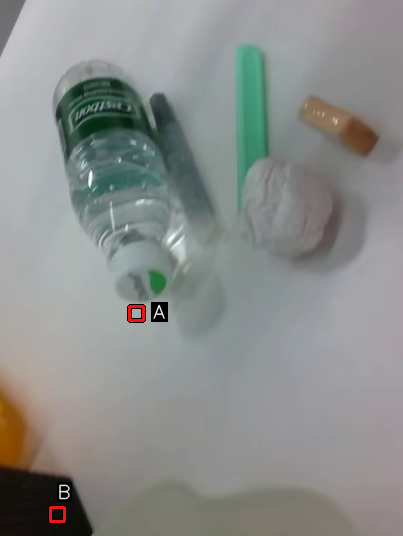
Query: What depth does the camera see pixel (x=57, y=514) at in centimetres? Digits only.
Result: 34.8
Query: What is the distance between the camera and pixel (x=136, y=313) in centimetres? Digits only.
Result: 39.4
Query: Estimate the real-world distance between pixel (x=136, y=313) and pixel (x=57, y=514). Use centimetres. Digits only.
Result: 12.0
